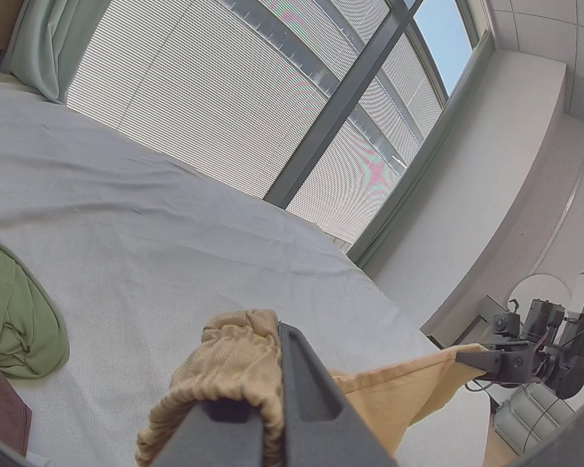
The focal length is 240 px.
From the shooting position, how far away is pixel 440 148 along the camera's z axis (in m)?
1.93

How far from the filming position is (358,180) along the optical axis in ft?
6.03

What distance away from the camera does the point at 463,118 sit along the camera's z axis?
1.86 m

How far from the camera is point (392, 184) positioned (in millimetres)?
2106

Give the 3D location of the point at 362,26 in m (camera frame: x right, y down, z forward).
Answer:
(0.507, -1.338, 1.241)

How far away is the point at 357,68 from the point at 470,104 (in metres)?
1.36

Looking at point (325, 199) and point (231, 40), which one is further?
point (325, 199)

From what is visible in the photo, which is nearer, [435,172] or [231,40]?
[231,40]

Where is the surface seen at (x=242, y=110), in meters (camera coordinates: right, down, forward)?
(-0.259, -0.651, 1.177)

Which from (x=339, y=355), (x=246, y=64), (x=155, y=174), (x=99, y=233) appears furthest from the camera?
(x=246, y=64)

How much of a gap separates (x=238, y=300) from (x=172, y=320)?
16.5 centimetres

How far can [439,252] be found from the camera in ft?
6.11

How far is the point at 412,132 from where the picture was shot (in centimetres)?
191.6

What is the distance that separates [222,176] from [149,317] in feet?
3.79

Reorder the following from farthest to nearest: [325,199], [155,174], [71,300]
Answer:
[325,199] → [155,174] → [71,300]

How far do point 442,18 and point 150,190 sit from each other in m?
2.56

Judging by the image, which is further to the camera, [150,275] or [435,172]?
[435,172]

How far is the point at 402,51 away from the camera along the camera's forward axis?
142.4cm

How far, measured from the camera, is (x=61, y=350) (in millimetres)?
175

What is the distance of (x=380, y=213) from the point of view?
6.729ft

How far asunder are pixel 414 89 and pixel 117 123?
2.09 metres

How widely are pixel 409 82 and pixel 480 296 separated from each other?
6.828ft

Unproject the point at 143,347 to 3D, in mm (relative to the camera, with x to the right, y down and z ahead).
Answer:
(-182, 150, 264)
